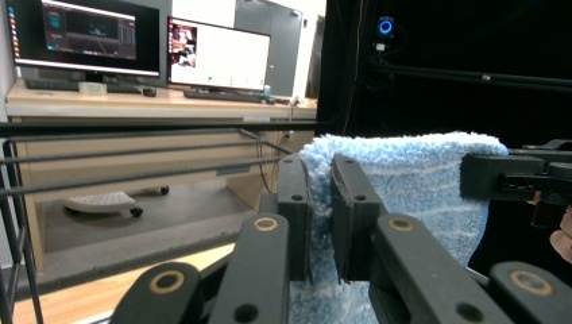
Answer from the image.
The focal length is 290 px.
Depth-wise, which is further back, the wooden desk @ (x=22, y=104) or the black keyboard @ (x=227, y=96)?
The black keyboard.
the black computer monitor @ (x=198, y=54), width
352 mm.
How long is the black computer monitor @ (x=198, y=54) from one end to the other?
593 mm.
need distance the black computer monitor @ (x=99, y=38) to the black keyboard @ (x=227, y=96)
680 mm.
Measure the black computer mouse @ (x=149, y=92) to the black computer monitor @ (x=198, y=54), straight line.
410 mm.
